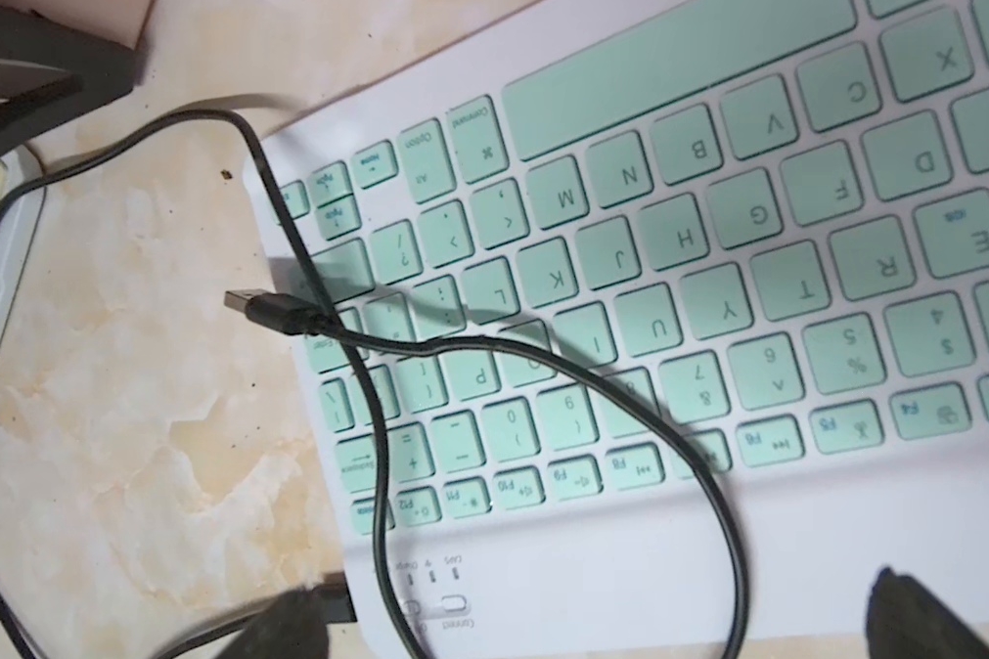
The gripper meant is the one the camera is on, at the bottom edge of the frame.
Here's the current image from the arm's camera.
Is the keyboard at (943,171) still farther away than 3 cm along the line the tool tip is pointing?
yes
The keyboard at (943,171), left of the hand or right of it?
right
